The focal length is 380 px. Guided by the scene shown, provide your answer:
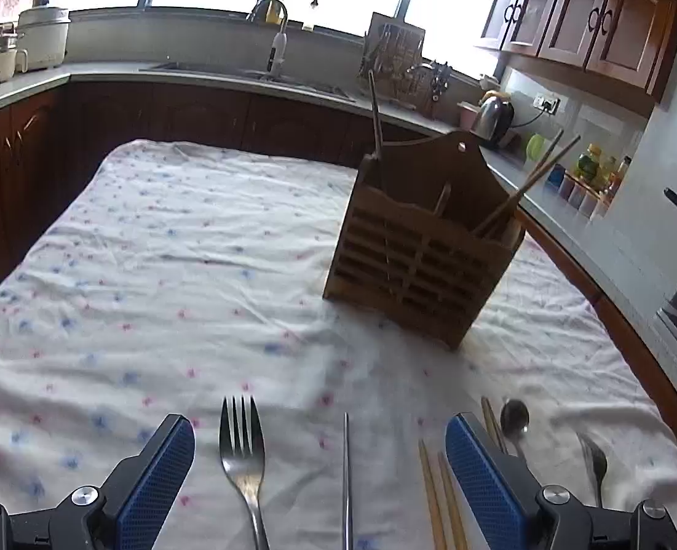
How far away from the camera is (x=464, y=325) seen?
0.338 meters

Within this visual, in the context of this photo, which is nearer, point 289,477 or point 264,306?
point 289,477

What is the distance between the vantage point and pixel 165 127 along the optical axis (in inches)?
46.49

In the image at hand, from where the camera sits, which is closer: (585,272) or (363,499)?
(363,499)

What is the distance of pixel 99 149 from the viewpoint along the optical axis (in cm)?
116.1

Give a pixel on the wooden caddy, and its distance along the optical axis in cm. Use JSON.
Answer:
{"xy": [415, 259], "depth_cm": 32.2}

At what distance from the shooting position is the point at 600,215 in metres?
0.953

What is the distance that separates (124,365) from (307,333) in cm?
15.0

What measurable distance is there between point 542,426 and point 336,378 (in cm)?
20.5

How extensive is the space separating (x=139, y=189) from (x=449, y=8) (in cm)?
200.8

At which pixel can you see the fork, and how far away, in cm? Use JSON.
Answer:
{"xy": [252, 499], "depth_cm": 18.3}

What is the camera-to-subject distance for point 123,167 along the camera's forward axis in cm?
48.5

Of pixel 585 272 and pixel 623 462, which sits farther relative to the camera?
pixel 585 272

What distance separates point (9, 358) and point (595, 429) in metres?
0.543

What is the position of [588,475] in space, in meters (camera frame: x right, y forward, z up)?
(0.237, 0.257, -0.176)

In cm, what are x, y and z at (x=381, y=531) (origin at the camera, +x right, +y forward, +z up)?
(2.8, 18.7, -15.1)

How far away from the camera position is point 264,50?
1579 mm

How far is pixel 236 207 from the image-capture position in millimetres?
463

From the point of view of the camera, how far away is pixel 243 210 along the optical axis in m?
0.462
